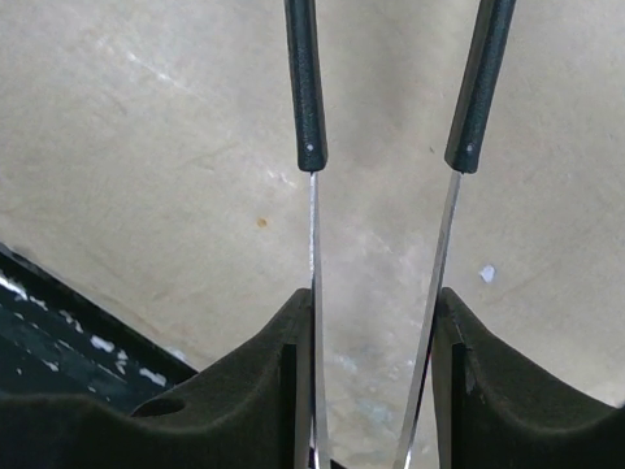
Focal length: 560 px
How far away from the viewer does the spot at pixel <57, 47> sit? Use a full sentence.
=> The spot at pixel <57, 47> has a depth from the camera of 166 mm.
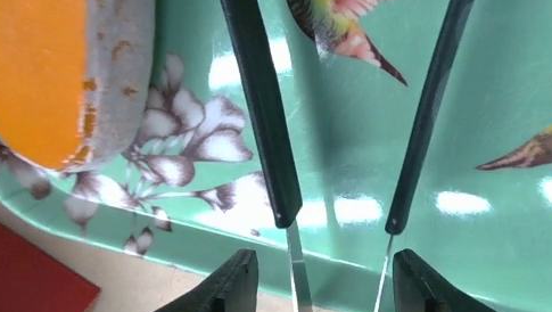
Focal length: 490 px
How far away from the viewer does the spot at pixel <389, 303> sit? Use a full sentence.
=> The spot at pixel <389, 303> has a depth from the camera of 185 mm.
